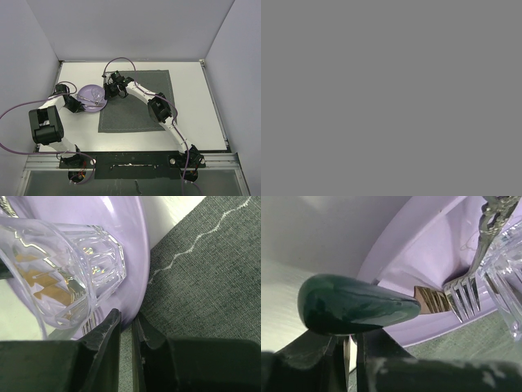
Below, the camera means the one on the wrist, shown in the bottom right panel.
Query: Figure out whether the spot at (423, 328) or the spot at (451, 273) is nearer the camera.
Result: the spot at (451, 273)
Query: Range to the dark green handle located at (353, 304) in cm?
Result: roughly 8.7 centimetres
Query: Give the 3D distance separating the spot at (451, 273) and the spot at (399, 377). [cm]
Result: roughly 16.1 centimetres
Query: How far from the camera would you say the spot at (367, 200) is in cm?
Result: roughly 12.6 centimetres
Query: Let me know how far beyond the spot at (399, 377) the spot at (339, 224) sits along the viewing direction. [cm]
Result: roughly 9.6 centimetres
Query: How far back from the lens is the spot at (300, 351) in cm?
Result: roughly 7.7 centimetres
